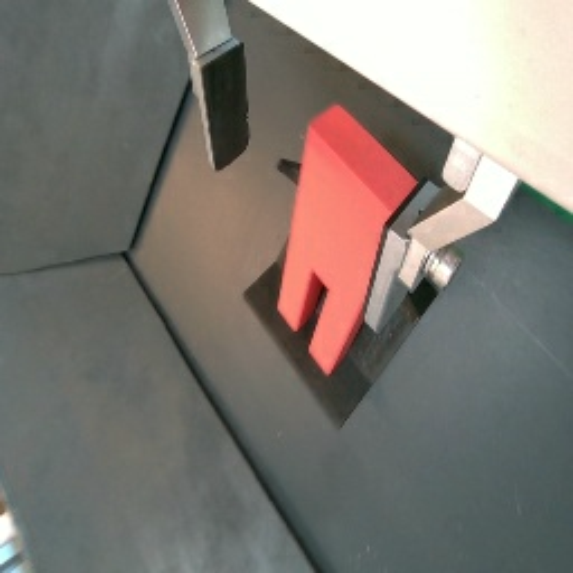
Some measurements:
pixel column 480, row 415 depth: 257 mm
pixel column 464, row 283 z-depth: 254 mm
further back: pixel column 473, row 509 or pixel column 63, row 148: pixel column 63, row 148
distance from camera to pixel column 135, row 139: 383 mm
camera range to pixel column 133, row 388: 392 mm
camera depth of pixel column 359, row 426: 308 mm
